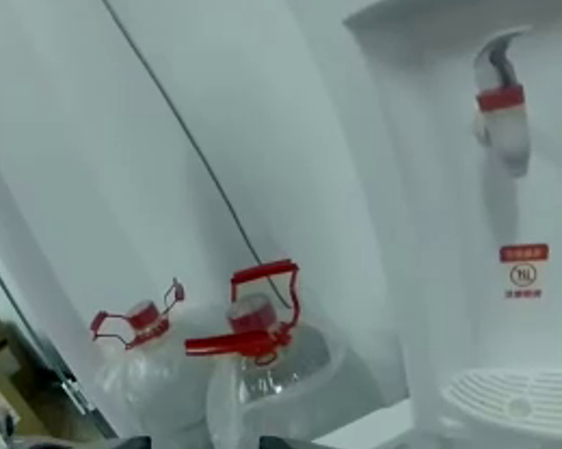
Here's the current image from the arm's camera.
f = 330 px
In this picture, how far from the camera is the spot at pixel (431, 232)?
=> 8.9 in, roughly.
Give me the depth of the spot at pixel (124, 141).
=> The depth is 23.9 in.
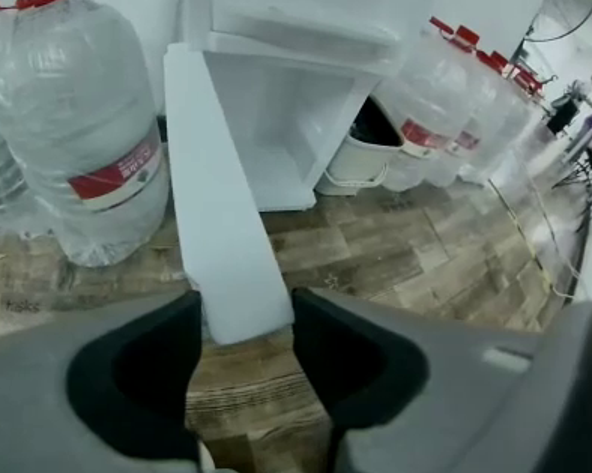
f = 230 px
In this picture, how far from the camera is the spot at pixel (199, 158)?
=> 4.6 in, roughly.
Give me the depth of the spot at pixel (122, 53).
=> The depth is 6.3 in.
